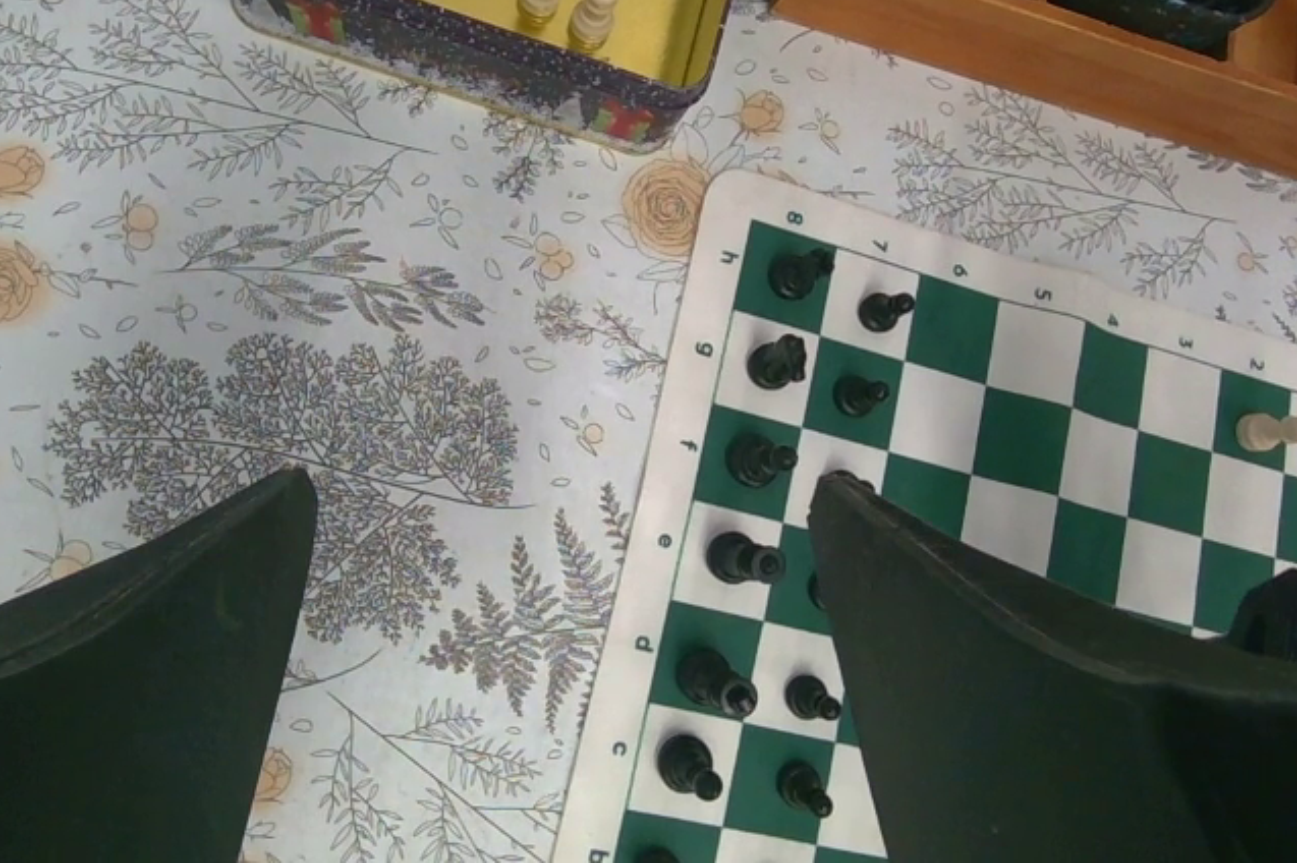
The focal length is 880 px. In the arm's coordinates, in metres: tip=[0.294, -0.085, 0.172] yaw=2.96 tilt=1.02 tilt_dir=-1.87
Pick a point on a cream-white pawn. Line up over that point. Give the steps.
Cream-white pawn: pixel (1261, 430)
Going straight down, the gripper lands at: (482, 501)
Gap right in the image ≈ 0.324 m
Gap up in the image ≈ 0.030 m
Image right, in the arm's axes = (cos(yaw), sin(yaw)) = (cos(2.96), sin(2.96)) = (-0.984, 0.181)
Image up, in the arm's axes = (-sin(yaw), cos(yaw)) = (-0.181, -0.984)
Move = gap right × image right + gap up × image up = 0.324 × (-0.984, 0.181) + 0.030 × (-0.181, -0.984) = (-0.324, 0.029) m
Target = tip + move = (0.294, -0.085) + (-0.324, 0.029) = (-0.030, -0.056) m
Distance to move = √((-0.324)² + 0.029²) = 0.325 m
Lined up before moving (within 0.02 m)? 0.325 ≥ 0.02, so no
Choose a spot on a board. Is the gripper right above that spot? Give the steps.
Board: pixel (1045, 440)
Going straight down, the gripper lands at: (482, 501)
Gap right in the image ≈ 0.226 m
Gap up in the image ≈ 0.024 m
Image right, in the arm's axes = (cos(yaw), sin(yaw)) = (cos(2.96), sin(2.96)) = (-0.984, 0.181)
Image up, in the arm's axes = (-sin(yaw), cos(yaw)) = (-0.181, -0.984)
Move = gap right × image right + gap up × image up = 0.226 × (-0.984, 0.181) + 0.024 × (-0.181, -0.984) = (-0.227, 0.017) m
Target = tip + move = (0.294, -0.085) + (-0.227, 0.017) = (0.067, -0.068) m
Distance to move = √((-0.227)² + 0.017²) = 0.228 m
Lined up (within 0.02 m)? 0.228 ≥ 0.02, so no
